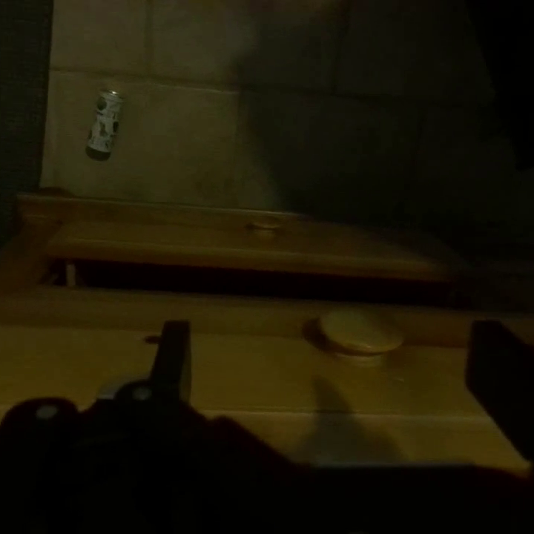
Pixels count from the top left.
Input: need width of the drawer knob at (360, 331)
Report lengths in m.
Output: Approx. 0.040 meters.
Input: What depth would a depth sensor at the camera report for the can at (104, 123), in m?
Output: Approx. 0.831 meters.
